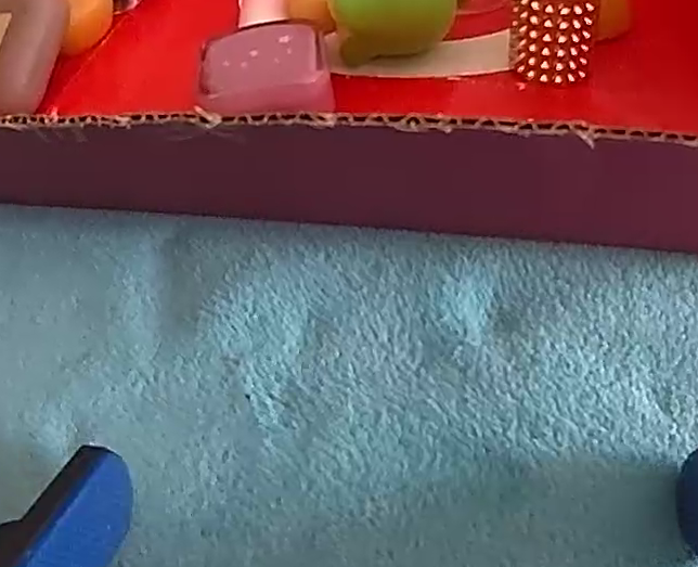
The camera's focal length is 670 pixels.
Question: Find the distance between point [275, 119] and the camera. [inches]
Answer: Roughly 4.6 inches.

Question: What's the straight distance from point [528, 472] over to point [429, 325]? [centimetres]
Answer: About 3.7 centimetres.

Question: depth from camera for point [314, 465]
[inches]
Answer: 4.7 inches, roughly.

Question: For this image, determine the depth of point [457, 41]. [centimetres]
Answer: 19.6 centimetres or so.

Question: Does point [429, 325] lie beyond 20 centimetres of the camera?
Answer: no

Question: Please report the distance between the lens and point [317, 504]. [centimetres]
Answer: The camera is 11.4 centimetres from point [317, 504].

